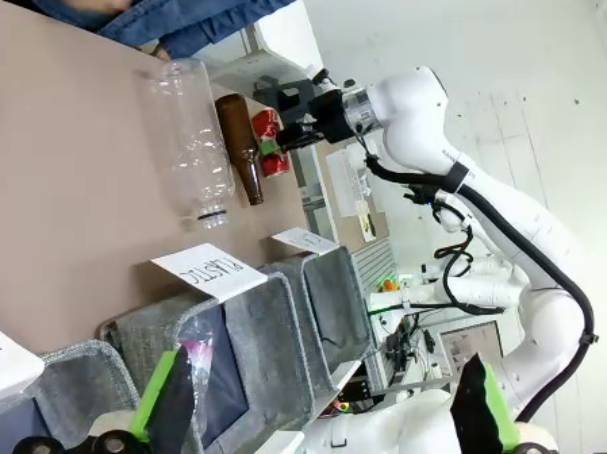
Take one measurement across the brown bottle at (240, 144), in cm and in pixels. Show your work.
Real span ≈ 20.1 cm
Edge pixels: (228, 95), (256, 205)
Span in pixels = √((256 − 228)² + (205 − 95)²) = 114 px
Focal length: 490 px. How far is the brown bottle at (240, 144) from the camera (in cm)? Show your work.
Distance = focal length × real span / span in pixels = 490 × 20.1 / 114 = 86.4 cm
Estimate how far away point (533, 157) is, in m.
3.104
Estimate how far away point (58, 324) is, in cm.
42.6
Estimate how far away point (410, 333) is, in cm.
255.0
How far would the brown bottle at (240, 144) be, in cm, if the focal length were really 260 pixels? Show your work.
Distance = focal length × real span / span in pixels = 260 × 20.1 / 114 = 45.8 cm
